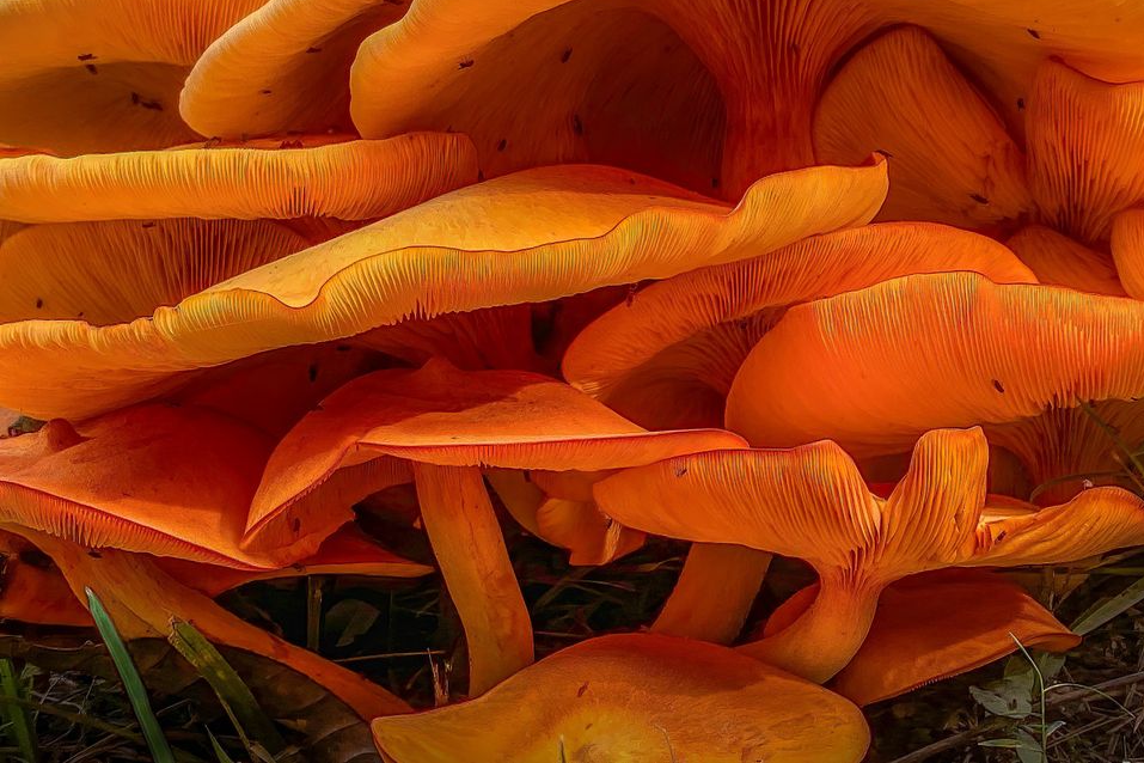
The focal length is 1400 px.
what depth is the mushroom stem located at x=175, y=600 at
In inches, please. around 8.0 in
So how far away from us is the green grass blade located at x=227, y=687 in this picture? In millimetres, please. around 195 mm
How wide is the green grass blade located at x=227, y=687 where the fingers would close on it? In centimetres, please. around 0.4 cm
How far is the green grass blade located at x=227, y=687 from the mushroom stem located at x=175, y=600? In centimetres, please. around 1.6 cm
